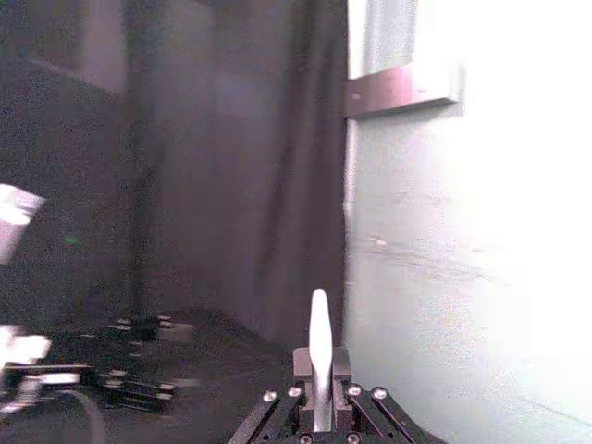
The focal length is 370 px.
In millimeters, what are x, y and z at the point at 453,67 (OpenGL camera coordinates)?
(296, 292, -676)

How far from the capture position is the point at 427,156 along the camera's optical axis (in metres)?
0.745

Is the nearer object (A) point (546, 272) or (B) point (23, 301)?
(A) point (546, 272)

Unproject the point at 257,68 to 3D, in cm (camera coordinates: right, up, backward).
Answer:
(-8.4, 34.2, -80.7)

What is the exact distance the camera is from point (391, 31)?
0.801 metres

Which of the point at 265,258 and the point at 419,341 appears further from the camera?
the point at 265,258

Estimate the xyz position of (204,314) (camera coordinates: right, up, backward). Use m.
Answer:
(-0.201, -0.203, -0.809)

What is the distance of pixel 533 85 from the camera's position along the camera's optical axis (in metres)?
0.600

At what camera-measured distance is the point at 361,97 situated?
2.714 ft

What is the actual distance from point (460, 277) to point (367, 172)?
31.4cm

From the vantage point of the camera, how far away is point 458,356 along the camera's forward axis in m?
0.697

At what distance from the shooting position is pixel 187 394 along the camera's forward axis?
479 mm

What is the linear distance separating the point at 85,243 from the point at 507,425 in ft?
2.764

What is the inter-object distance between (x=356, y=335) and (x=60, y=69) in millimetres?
824

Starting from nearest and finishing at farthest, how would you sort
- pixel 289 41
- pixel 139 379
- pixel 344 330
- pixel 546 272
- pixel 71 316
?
pixel 139 379 < pixel 546 272 < pixel 71 316 < pixel 289 41 < pixel 344 330

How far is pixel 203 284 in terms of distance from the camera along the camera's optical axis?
2.753 ft

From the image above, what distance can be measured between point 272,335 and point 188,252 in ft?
0.947

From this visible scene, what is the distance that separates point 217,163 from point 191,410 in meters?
0.513

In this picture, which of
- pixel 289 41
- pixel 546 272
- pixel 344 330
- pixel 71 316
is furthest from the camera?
pixel 344 330

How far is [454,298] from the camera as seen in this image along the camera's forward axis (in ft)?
2.304

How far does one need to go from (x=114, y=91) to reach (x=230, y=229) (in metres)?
0.364

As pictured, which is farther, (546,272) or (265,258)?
(265,258)

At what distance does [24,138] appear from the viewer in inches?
24.91
